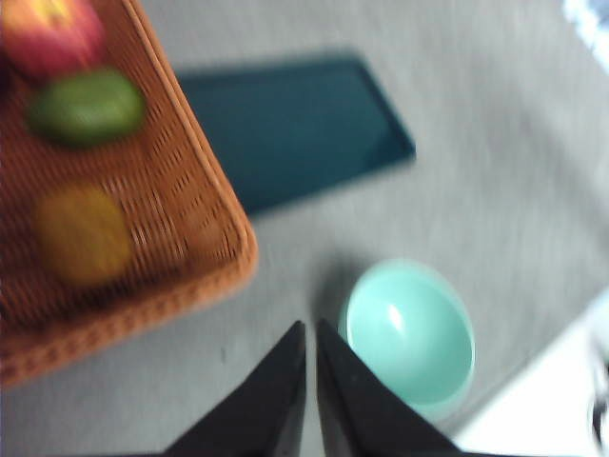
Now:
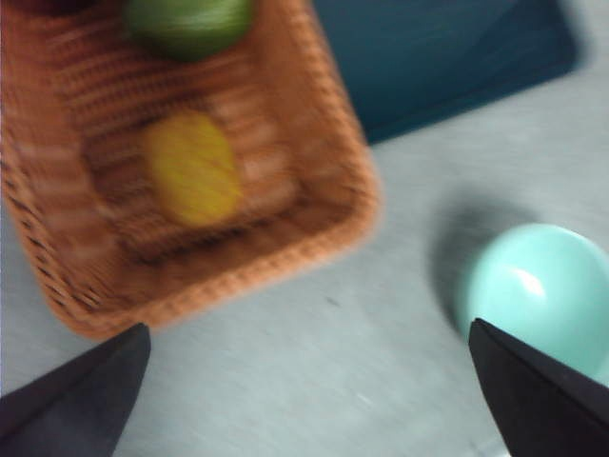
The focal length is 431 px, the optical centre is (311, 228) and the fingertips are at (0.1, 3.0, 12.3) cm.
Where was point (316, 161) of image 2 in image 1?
[199, 223]
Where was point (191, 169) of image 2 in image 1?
[80, 226]
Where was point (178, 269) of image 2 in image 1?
[61, 325]
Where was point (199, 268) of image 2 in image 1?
[83, 320]
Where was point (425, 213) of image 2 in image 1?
[303, 269]
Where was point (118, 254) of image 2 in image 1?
out of view
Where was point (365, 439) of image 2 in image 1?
out of view
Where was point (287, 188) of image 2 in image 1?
[175, 252]
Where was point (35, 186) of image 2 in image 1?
out of view
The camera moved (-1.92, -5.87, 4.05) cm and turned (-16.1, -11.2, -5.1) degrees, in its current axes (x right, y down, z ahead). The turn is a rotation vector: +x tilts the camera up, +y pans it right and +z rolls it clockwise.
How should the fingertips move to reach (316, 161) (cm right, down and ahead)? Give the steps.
Same point in image 1: (199, 223)
Lens distortion: small
Corrected for the turn = (199, 223) rotated by (16.1, 11.2, 5.1) degrees = (289, 94)
Disparity in y = 94 - 161 = -67 px
Pixels from centre = 94 - 228 = -134 px
Depth = (focal length × move down - pixels from centre × move ahead) / disparity = (431 × (-5.87) - (-134) × 4.05) / (-67) = (-2529.97 - (-542.7)) / (-67) = -1987.27 / (-67) = 29.7 cm
Right of the camera = (x - centre x) × depth / focal length = (316 - 311) × 29.7 / 431 = 0.3 cm
Down from the camera = (y - centre y) × depth / focal length = (161 - 228) × 29.7 / 431 = -4.6 cm
From the fingertips = (right, down, depth) - fingertips = (0.3, -4.6, 29.7) - (0.1, 3.0, 12.3) = (0.2, -7.6, 17.4) cm
If I closed now, would that point be between the fingertips? no
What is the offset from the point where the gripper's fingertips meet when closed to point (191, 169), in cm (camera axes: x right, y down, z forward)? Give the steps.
Same point in image 1: (80, 226)
Lens distortion: small
Corrected for the turn = (80, 226) rotated by (16.1, 11.2, 5.1) degrees = (178, 90)
Disparity in y = 90 - 169 = -79 px
Pixels from centre = 90 - 228 = -138 px
Depth = (focal length × move down - pixels from centre × move ahead) / disparity = (431 × (-5.87) - (-138) × 4.05) / (-79) = (-2529.97 - (-558.9)) / (-79) = -1971.07 / (-79) = 25.0 cm
Right of the camera = (x - centre x) × depth / focal length = (191 - 311) × 25.0 / 431 = -7.0 cm
Down from the camera = (y - centre y) × depth / focal length = (169 - 228) × 25.0 / 431 = -3.4 cm
From the fingertips = (right, down, depth) - fingertips = (-7.0, -3.4, 25.0) - (0.1, 3.0, 12.3) = (-7.1, -6.4, 12.7) cm
If I closed now, would that point be between the fingertips? no
